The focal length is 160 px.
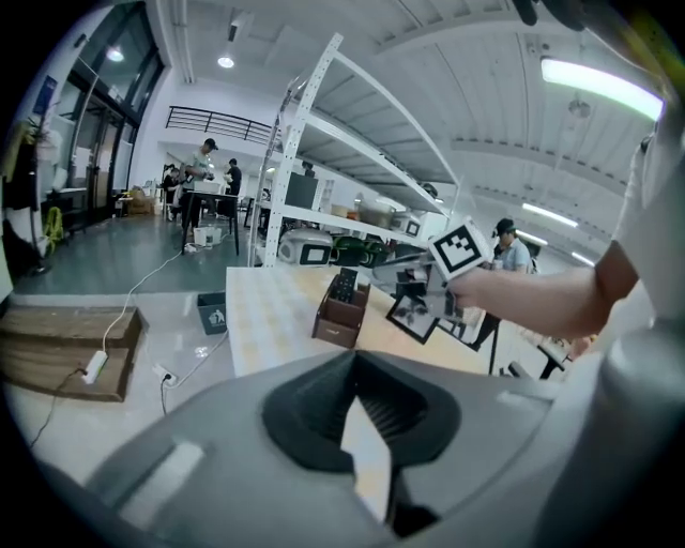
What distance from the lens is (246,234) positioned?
2855mm

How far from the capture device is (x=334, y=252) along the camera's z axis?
1.249 meters

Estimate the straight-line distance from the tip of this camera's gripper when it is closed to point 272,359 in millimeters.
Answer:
257

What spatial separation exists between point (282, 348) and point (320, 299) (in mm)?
250

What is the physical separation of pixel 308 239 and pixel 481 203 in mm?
5207

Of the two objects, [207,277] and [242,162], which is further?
[242,162]

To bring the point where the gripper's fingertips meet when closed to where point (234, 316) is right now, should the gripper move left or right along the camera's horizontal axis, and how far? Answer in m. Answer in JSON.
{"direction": "left", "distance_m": 0.293}

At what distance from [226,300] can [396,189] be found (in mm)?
1537

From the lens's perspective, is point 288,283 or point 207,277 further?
point 207,277

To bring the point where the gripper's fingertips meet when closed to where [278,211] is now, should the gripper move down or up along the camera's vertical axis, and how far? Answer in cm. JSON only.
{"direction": "up", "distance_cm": 31.3}

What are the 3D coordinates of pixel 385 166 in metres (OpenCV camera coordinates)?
(0.218, -0.645, 0.873)

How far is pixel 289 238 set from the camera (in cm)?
99.3

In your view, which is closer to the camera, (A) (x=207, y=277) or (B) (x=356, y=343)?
(B) (x=356, y=343)

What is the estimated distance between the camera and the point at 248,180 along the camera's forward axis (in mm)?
4481

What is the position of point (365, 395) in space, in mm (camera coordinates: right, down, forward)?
(10, 79, 88)

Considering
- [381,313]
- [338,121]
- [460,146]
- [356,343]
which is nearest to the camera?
[356,343]

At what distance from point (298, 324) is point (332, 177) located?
16.176ft

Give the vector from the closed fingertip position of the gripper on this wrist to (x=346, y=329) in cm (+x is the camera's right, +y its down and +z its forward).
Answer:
(-1.6, 7.3, 23.3)

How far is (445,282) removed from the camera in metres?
0.217

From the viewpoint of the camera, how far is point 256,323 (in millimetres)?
348

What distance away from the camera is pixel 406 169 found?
5.871 feet

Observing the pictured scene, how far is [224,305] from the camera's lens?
994mm

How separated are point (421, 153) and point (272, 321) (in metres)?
1.759

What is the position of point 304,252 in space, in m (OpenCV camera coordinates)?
(-0.287, -0.125, 0.992)

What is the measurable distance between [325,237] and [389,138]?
109.0 centimetres

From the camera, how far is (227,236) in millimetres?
2491

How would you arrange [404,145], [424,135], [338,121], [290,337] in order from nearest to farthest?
[290,337] → [424,135] → [338,121] → [404,145]
